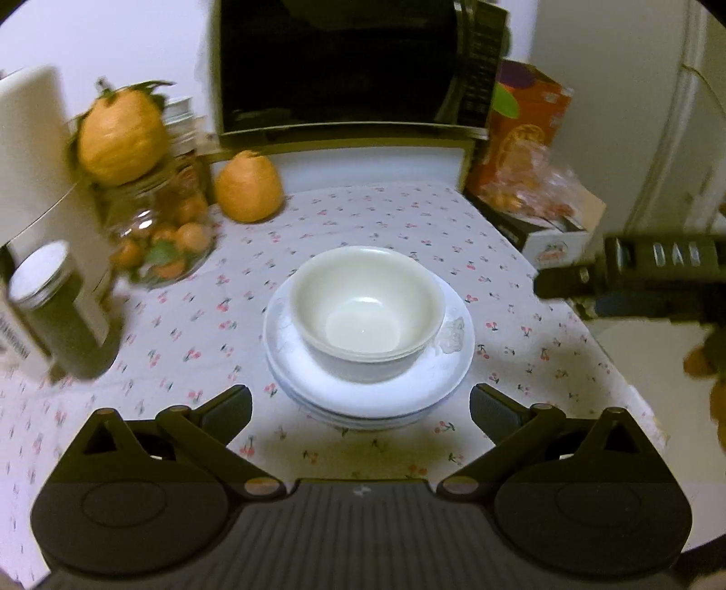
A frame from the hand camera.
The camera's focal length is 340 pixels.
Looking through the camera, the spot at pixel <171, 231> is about 34.0 centimeters away.
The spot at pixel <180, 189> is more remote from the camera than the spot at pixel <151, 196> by 4.4 centimeters.
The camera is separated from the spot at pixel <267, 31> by 29.8 centimeters.
